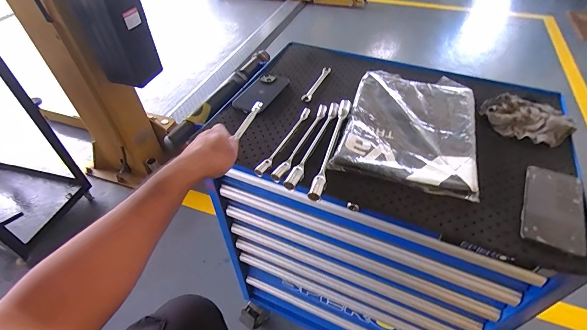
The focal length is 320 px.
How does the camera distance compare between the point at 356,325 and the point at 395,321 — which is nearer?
the point at 395,321

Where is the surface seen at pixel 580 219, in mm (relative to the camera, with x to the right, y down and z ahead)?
(423, 80, 464)

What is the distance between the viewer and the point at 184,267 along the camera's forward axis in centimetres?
147.6

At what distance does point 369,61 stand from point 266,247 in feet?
1.827

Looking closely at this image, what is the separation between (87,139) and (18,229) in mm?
824

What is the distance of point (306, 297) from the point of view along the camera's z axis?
0.968 m

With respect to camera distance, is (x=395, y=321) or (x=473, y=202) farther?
(x=395, y=321)

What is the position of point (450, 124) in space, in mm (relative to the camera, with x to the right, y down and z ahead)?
(307, -79, 617)

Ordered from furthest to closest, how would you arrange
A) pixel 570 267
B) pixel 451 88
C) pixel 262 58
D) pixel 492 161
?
1. pixel 262 58
2. pixel 451 88
3. pixel 492 161
4. pixel 570 267

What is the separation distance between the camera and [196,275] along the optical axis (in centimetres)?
146.9

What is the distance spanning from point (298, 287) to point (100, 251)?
2.299 ft

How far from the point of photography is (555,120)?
61.7 cm

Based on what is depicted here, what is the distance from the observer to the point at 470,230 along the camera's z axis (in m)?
0.473

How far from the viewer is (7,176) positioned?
1.849 meters

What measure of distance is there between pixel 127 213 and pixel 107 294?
9.2 centimetres

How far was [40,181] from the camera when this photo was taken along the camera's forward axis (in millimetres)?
1820

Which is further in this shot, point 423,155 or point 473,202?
point 423,155

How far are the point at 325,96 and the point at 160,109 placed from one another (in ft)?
7.017

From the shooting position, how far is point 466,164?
0.540 m

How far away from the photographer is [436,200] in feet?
1.675

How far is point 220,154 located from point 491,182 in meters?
0.454

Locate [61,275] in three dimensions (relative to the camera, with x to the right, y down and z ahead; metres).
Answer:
(-0.232, 0.110, 0.314)

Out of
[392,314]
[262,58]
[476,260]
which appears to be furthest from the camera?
[262,58]
